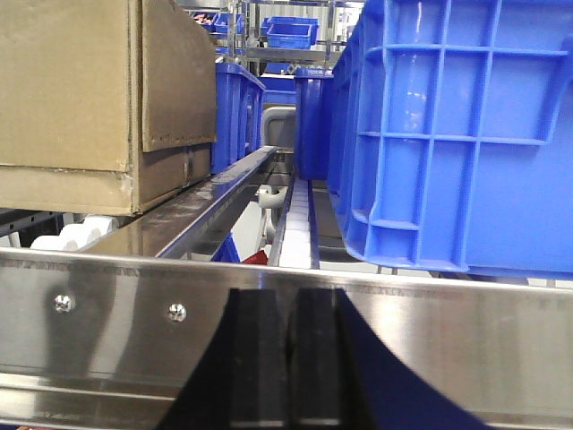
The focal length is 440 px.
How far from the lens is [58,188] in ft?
1.222

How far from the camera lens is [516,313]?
0.214 metres

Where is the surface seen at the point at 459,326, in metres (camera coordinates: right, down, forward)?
(0.084, 0.061, 0.216)

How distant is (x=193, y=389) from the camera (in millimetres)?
77

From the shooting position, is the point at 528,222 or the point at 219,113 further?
the point at 219,113

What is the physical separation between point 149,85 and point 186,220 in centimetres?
12.1

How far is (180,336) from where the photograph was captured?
8.65 inches

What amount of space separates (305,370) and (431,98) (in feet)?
0.684

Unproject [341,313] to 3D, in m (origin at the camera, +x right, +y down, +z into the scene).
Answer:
(0.012, 0.025, 0.099)

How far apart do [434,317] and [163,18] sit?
34.1 centimetres

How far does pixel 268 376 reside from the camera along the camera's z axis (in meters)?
0.079

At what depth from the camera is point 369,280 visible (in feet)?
0.710

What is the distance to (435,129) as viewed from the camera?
0.849ft

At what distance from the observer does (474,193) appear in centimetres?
26.7

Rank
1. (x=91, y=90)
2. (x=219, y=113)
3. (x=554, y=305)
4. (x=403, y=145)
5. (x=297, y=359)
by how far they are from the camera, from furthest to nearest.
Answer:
(x=219, y=113), (x=91, y=90), (x=403, y=145), (x=554, y=305), (x=297, y=359)

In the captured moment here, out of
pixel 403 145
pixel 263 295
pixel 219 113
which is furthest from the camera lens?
pixel 219 113

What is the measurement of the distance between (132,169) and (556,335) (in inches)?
12.30

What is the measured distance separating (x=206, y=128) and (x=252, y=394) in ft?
1.889

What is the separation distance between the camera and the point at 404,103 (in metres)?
0.258

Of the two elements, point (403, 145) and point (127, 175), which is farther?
point (127, 175)

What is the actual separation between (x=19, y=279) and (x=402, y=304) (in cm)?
18.7

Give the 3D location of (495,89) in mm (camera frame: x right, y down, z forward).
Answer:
(118, -63, 251)

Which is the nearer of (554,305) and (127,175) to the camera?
(554,305)
